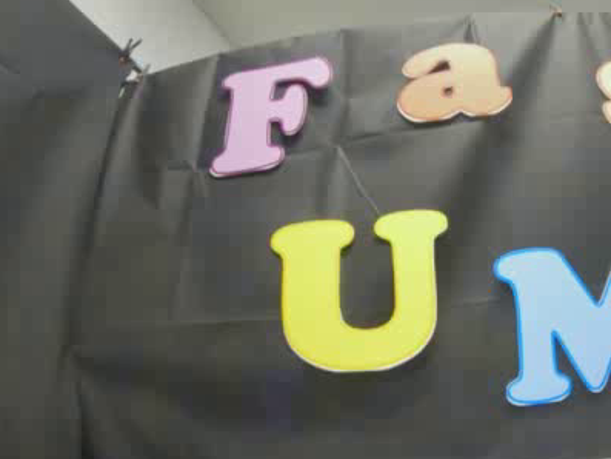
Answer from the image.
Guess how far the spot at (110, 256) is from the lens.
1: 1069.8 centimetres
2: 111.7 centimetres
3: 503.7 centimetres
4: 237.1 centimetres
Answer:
2
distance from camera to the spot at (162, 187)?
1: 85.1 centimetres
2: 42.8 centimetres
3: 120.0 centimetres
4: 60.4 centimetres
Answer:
3
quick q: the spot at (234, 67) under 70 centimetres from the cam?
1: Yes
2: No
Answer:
2
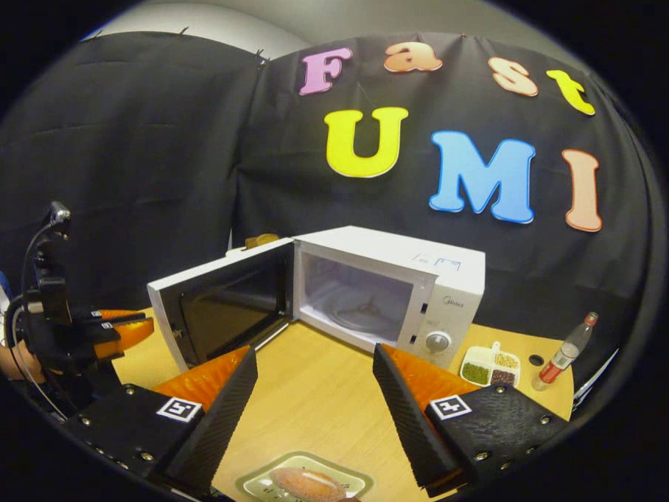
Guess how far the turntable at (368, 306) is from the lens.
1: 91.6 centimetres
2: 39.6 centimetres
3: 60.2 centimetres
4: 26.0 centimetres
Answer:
3
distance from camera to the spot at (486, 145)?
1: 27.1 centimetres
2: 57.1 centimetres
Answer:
2
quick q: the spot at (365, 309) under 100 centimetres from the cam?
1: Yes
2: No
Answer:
1
